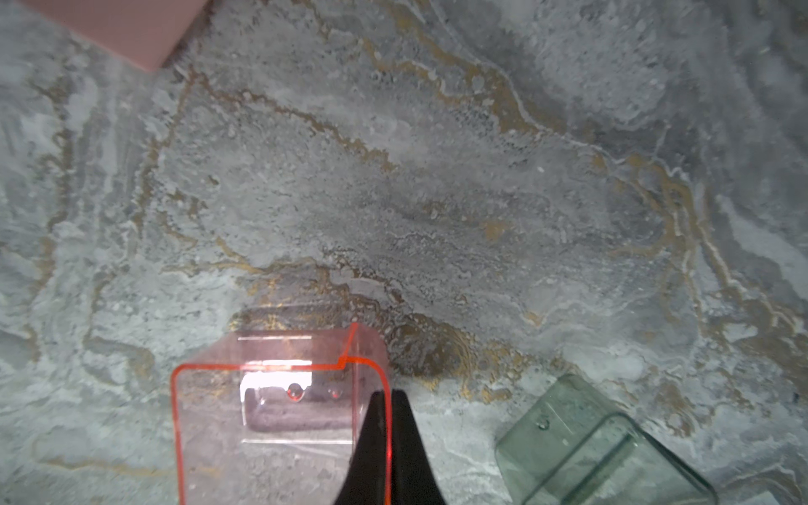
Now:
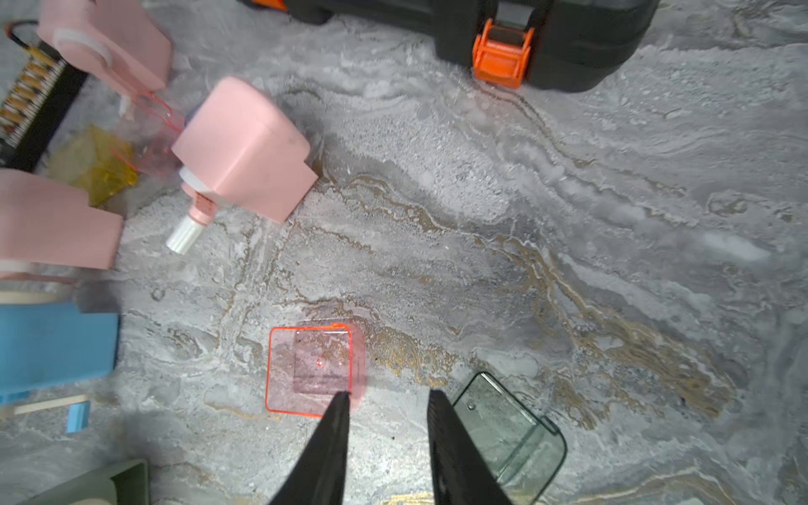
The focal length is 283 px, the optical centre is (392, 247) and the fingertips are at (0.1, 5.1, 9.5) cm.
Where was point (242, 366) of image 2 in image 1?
[111, 392]
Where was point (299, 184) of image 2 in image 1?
out of view
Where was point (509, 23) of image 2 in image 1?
out of view
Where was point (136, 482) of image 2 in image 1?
out of view
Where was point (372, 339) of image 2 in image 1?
[389, 336]
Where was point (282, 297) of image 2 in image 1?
[184, 256]
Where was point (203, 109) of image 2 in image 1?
out of view
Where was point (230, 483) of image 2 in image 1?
out of view
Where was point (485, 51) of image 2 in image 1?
out of view
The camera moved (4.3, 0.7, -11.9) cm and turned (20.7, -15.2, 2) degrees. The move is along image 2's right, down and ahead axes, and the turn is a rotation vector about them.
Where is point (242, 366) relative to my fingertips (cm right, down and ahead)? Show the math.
In image 1: (111, 392)
Lens distortion: small
With the camera's turn undone = (111, 392) rotated by (-20.7, 15.2, -2) degrees = (187, 511)
Disparity in y = 511 − 366 = 145 px
Pixels from centre = 511 − 247 = 264 px
Depth = (focal length × move down − pixels from centre × move ahead) ÷ disparity = (283 × 0.7 − 264 × (-11.9)) ÷ 145 = (198.1 − (-3141.6)) ÷ 145 = 3339.7 ÷ 145 = 23.0 cm
Right of the camera ≈ -12.2 cm
Down from the camera ≈ 9.1 cm
From the fingertips = (right, down, depth) − fingertips = (-12.2, 9.1, 23.0) − (0.1, 5.1, 9.5) = (-12.3, 4.0, 13.5) cm
Between the fingers? no
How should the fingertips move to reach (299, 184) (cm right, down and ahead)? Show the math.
In image 1: out of view, so can't triangulate
Depth ≈ 22.4 cm
Right of the camera ≈ -7.3 cm
Down from the camera ≈ -4.7 cm
From the fingertips = (right, down, depth) − fingertips = (-7.3, -4.7, 22.4) − (0.1, 5.1, 9.5) = (-7.4, -9.8, 12.9) cm
Between the fingers? no
